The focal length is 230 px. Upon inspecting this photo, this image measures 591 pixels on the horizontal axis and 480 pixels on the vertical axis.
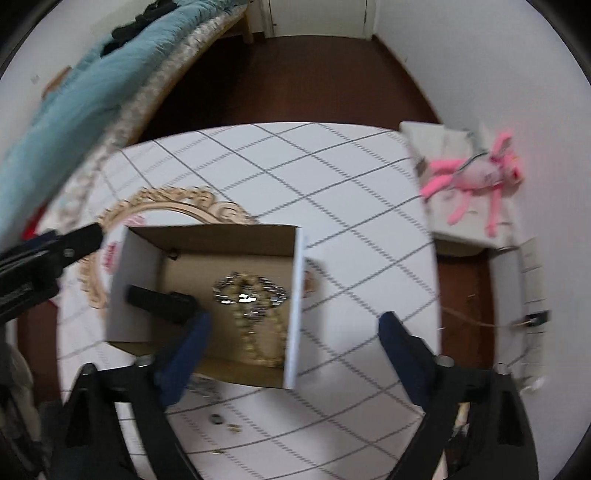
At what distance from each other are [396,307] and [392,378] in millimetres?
76

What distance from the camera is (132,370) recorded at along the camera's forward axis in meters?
0.06

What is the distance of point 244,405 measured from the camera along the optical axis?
0.19 m

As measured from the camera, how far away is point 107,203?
282mm

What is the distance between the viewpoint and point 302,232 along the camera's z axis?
168 millimetres

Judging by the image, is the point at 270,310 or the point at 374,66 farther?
the point at 374,66

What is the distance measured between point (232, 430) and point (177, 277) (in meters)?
0.18

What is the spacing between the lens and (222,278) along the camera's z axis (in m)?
0.23

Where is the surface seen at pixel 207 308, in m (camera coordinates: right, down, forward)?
(-0.091, 0.061, 0.222)

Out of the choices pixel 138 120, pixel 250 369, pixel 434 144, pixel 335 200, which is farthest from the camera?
pixel 434 144

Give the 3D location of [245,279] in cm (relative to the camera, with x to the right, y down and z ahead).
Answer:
(-4.7, 2.8, 21.6)

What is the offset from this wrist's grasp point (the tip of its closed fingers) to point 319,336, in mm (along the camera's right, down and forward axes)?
(24, 47, 80)

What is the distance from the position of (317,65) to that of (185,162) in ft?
4.39

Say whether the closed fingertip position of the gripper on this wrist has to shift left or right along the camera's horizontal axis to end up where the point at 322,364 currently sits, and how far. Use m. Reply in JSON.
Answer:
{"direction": "right", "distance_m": 0.027}

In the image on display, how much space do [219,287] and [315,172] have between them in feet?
0.58

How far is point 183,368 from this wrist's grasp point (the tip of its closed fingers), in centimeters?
7.1

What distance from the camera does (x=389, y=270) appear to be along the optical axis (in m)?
0.23

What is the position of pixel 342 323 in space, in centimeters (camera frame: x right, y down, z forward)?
(4.7, 7.1, 21.2)

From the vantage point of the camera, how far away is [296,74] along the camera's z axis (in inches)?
41.09

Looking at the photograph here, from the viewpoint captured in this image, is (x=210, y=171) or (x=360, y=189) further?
(x=210, y=171)

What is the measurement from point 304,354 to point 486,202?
0.70 metres

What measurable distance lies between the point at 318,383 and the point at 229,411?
0.325 ft

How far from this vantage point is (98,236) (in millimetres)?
109

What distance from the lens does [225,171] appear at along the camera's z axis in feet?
0.91

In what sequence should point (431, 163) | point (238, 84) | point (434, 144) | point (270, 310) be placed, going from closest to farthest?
point (270, 310) → point (431, 163) → point (434, 144) → point (238, 84)

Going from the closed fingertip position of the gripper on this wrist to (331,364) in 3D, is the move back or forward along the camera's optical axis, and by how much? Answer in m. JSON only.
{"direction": "forward", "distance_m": 0.070}
